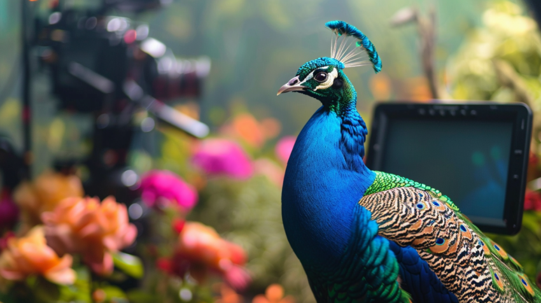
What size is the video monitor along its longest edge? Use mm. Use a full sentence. The length of the video monitor is about 208 mm.
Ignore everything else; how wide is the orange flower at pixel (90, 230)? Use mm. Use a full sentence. A grasp on the orange flower at pixel (90, 230) requires a jaw opening of about 90 mm.
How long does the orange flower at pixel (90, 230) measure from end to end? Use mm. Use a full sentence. Tip to tip, the orange flower at pixel (90, 230) measures about 133 mm.
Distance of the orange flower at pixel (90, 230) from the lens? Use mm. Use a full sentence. The depth of the orange flower at pixel (90, 230) is 794 mm.
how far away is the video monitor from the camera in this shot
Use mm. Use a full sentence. From the viewpoint of this photo, the video monitor is 736 mm away.
